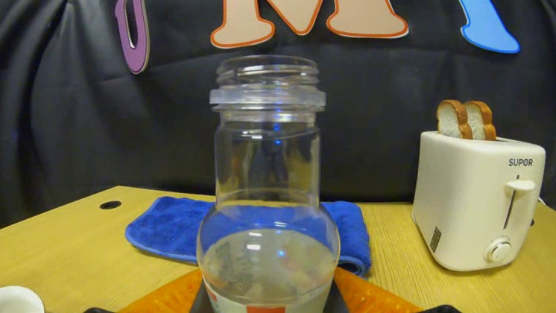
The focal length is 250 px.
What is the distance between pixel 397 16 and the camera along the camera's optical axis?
1.011 feet

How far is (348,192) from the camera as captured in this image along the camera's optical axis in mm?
436

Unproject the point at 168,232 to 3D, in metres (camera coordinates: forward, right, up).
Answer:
(0.289, -0.151, -0.118)

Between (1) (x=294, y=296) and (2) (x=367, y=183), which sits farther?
(2) (x=367, y=183)

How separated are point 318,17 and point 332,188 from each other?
1.170ft

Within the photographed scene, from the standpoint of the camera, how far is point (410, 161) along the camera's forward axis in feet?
1.25

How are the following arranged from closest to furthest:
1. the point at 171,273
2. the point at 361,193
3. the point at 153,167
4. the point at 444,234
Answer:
1. the point at 444,234
2. the point at 171,273
3. the point at 361,193
4. the point at 153,167

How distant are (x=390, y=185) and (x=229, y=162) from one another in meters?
0.40

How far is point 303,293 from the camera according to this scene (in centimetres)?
7.9

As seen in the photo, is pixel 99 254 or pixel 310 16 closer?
pixel 99 254

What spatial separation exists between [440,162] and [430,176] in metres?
0.05

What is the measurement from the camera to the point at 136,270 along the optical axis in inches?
8.73

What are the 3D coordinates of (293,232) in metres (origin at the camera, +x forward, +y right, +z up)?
(0.084, 0.006, -0.032)

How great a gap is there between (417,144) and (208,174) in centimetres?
42.1

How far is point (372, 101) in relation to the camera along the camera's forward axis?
1.199 feet

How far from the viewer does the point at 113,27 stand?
429mm

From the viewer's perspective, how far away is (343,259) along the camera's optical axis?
0.21 m

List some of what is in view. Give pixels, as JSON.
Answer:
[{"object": "clear water bottle", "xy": [267, 217]}, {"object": "teacup", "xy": [16, 311]}, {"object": "white toaster", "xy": [476, 206]}]
